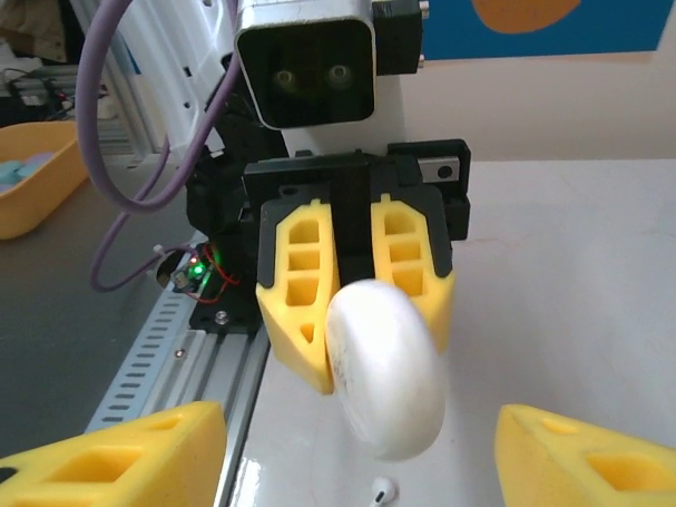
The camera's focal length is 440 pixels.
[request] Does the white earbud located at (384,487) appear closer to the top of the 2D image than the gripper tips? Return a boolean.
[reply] False
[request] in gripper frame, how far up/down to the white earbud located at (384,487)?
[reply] Down 199 mm
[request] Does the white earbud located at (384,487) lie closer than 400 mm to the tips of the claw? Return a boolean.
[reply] True
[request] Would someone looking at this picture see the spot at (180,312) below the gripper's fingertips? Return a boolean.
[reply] False
